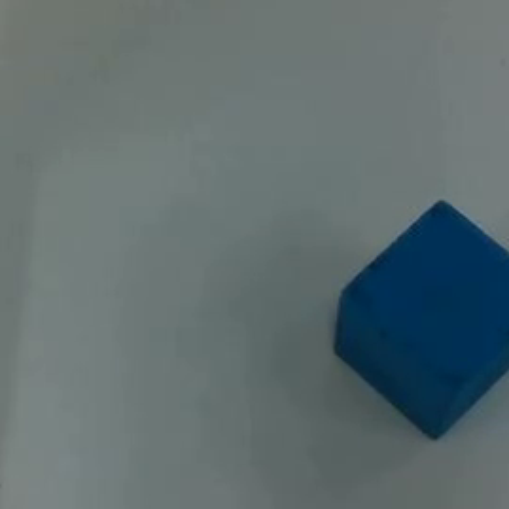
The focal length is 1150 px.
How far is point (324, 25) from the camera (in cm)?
46.1
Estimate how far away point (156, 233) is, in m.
0.429
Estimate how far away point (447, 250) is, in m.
0.365
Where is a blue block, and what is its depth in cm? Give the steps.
Pixel: (447, 309)
Opposite edges: (371, 384), (505, 250)
Size in the image = √((505 − 371)² + (384 − 250)²) = 190 px
Actual size ≈ 6.3 cm
Depth = focal length × actual size ÷ size in the image = 1150 × 6.3 ÷ 190 = 38.1 cm
